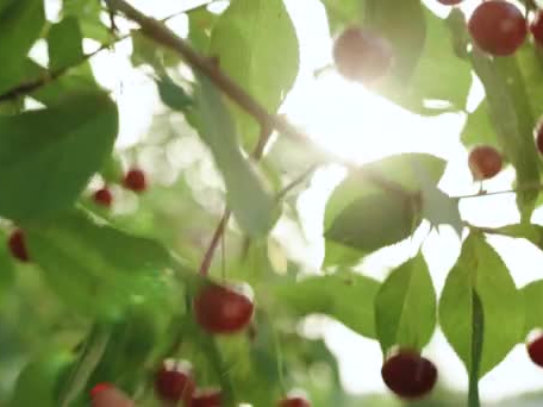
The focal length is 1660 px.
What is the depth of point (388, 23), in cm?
52.7
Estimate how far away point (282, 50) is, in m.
0.581
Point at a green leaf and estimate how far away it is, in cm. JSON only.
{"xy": [24, 152], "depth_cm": 46.7}
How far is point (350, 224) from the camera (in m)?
0.548
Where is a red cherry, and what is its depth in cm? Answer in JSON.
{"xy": [222, 310], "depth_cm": 56.8}
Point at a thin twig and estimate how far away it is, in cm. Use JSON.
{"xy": [214, 243], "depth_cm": 58.6}
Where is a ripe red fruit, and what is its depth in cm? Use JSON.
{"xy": [362, 55], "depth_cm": 51.4}
